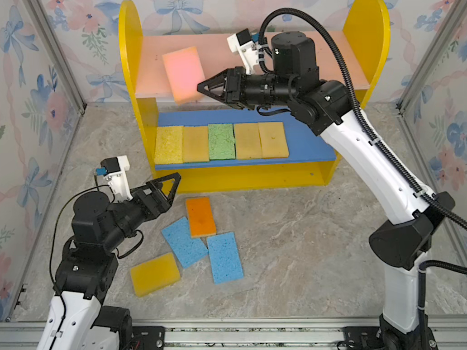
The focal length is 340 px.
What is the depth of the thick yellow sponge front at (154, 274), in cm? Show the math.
Edges: (131, 282), (178, 266)
Actual span ≈ 11.9 cm
Span in the image = √((178 - 131)² + (282 - 266)²) = 50 px
Depth = focal length · actual span / span in the image = 340 · 11.9 / 50 = 80.9 cm
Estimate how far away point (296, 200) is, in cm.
99.3
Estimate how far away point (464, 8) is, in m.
0.938
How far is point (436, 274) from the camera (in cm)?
86.0
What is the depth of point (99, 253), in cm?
57.1
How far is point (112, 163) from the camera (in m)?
0.654
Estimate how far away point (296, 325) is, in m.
0.793
